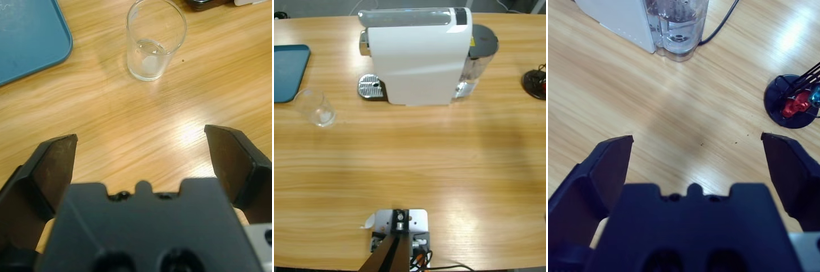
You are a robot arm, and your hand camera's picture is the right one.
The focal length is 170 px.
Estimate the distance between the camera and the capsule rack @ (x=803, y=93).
0.257 meters

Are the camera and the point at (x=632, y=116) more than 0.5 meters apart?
No

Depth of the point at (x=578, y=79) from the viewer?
0.333 meters

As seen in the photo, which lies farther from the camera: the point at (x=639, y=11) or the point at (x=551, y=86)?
The point at (x=551, y=86)

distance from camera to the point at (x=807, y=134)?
0.320 meters

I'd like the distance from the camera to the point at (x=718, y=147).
0.315 meters

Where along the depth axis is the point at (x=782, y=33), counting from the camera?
0.354 meters

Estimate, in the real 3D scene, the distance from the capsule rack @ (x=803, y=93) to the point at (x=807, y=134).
0.106 meters

